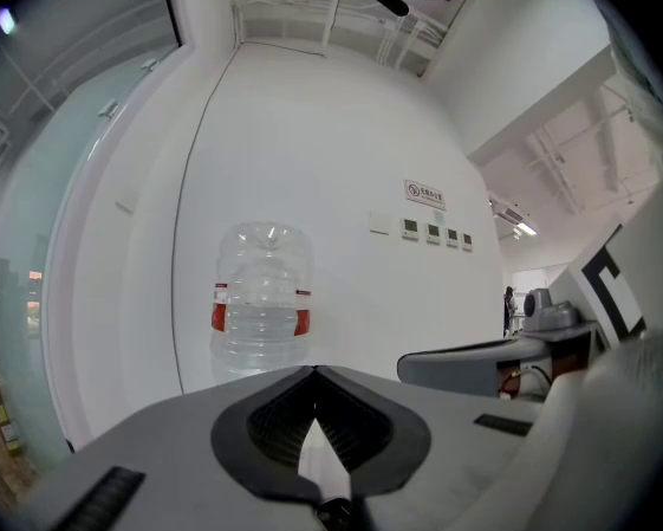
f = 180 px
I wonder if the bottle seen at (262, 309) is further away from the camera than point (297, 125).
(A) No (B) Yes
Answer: A
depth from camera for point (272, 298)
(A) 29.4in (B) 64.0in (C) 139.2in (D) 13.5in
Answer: D
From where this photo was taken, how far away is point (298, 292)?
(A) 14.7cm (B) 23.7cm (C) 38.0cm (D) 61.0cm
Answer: C
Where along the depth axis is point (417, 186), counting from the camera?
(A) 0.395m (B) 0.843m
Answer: B
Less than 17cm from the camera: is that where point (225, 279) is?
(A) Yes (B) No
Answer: B
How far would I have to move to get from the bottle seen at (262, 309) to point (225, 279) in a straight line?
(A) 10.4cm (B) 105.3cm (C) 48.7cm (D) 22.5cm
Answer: A
